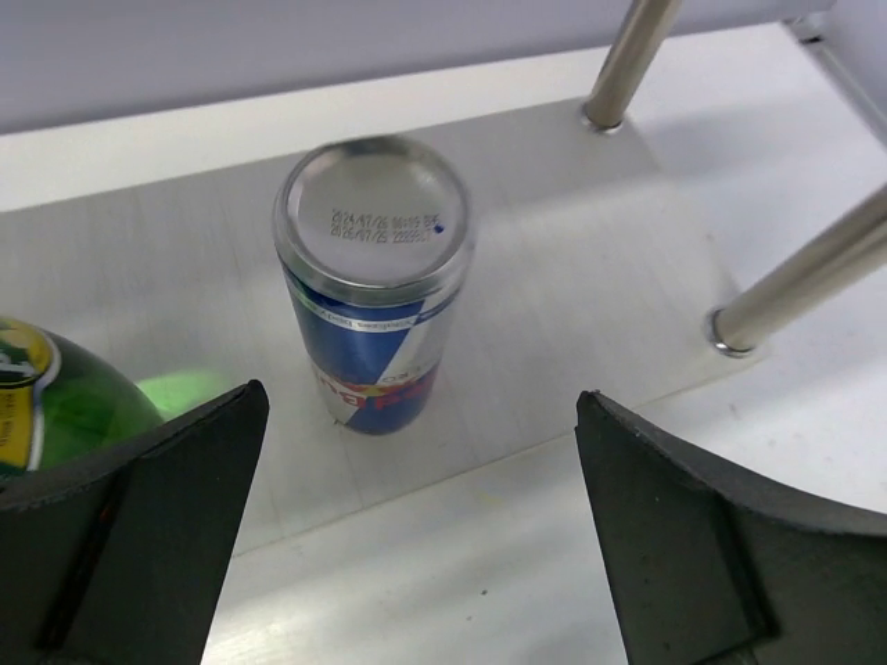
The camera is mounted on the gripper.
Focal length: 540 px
Q1. Along the approach direction, how far is the silver leg seen at (647, 21) past the fingertips? [inches] A rough figure will do.
A1. About 9 inches.

Q2. Is the gripper more to the left than the yellow label seen at (29, 353) is? (yes/no)
A2. no

Q3. What is the Euclidean distance from the gripper fingertips to the can seen at (374, 238)? [inches] A rough figure will do.
A3. 2 inches from the fingertips.

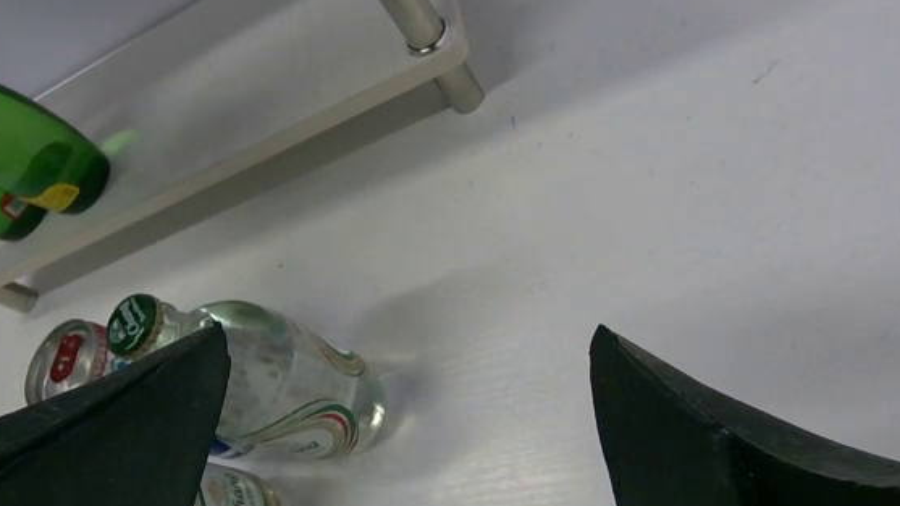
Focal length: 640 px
Q4. Along the approach direction, how far is the yellow label seen at (57, 198) past the fingertips? [inches] A rough figure will do.
A4. About 10 inches.

Q5. Is the gripper more to the left than the green cap seen at (133, 327) is? (yes/no)
A5. no

Q6. What is the Euclidean distance from the gripper fingertips to the can seen at (71, 359)? [inches] A rough figure will do.
A6. 10 inches from the fingertips.

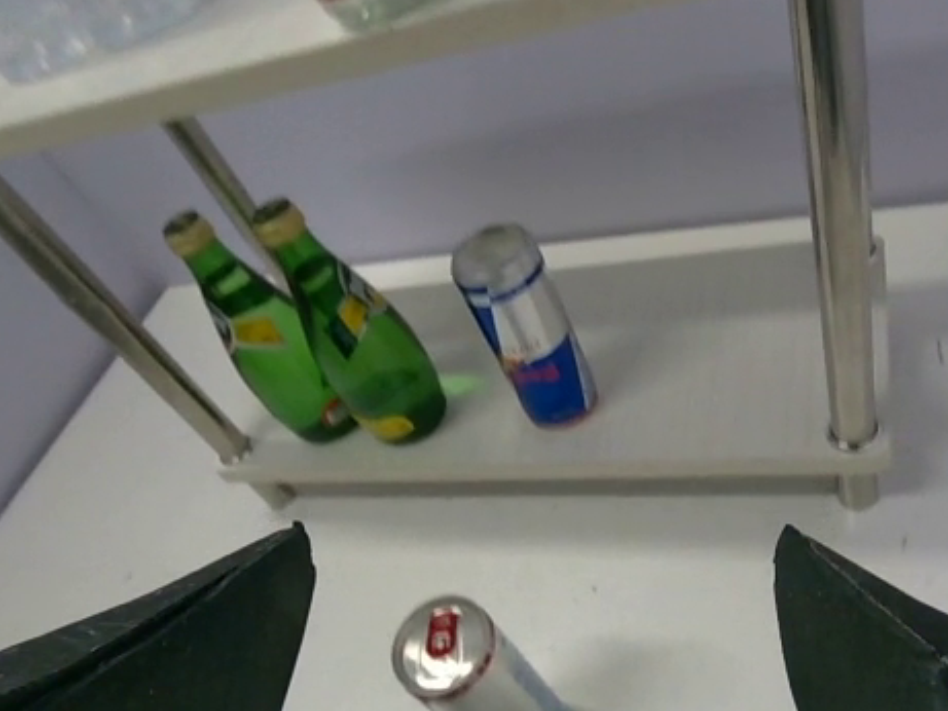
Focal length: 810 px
Q7. Along the approach direction, how far is the can seen at (457, 662) past the fingertips? [inches] A rough figure will do.
A7. About 3 inches.

Q8. Is the gripper more to the left than the can seen at (457, 662) is? (yes/no)
A8. no

Q9. What is the Euclidean distance from the gripper fingertips to the yellow label seen at (393, 426)? [inches] A rough figure will do.
A9. 17 inches from the fingertips.

